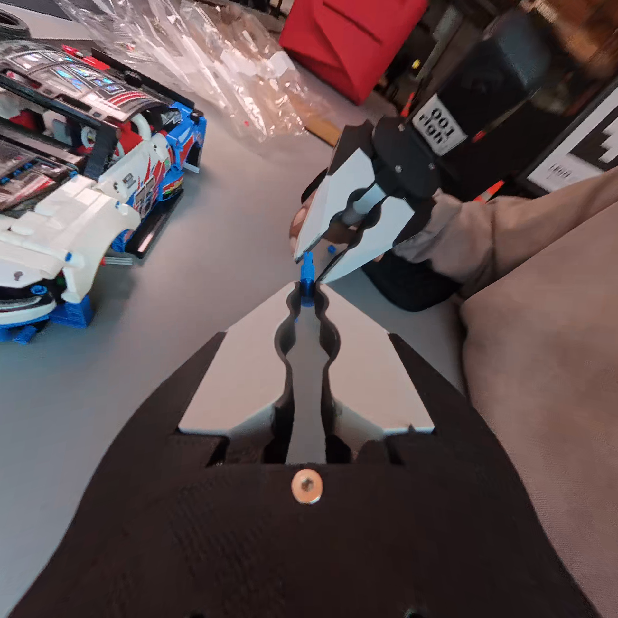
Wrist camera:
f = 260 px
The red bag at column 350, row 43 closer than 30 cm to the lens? no
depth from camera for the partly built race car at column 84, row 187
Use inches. Looks like 5.8 in.
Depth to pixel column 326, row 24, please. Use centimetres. Estimated at 67.8 cm.
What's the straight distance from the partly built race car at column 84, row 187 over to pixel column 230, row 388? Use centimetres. Around 15.7 cm, point to point.
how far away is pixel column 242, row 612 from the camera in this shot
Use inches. Approximately 1.5 in.
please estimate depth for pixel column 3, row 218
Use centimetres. 11.8 cm, roughly.
